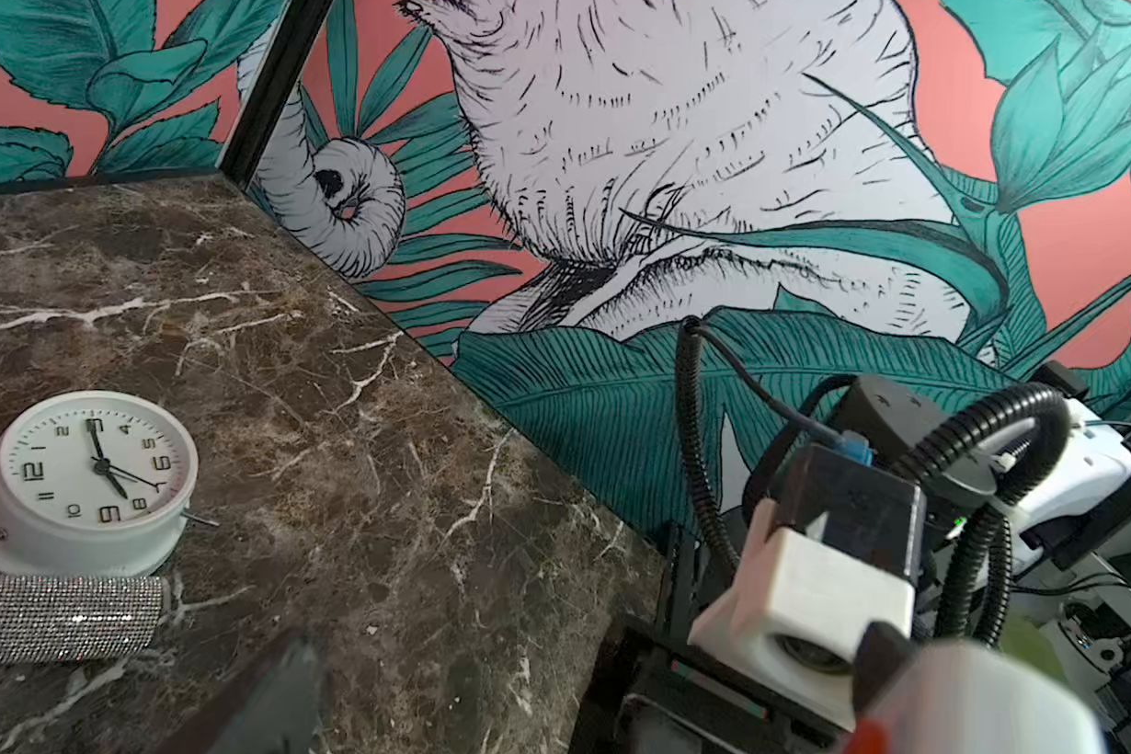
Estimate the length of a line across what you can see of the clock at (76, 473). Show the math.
Actual span ≈ 10.9 cm
Edges: (72, 576), (80, 391)
Span in the image = √((80 − 72)² + (576 − 391)²) = 185 px
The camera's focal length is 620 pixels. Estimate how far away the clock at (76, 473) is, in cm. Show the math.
Depth = focal length × actual span ÷ span in the image = 620 × 10.9 ÷ 185 = 36.5 cm
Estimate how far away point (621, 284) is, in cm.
75.6
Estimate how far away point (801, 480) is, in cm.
14.9
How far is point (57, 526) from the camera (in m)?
0.335
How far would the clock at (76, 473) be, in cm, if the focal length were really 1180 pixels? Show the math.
Depth = focal length × actual span ÷ span in the image = 1180 × 10.9 ÷ 185 = 69.5 cm
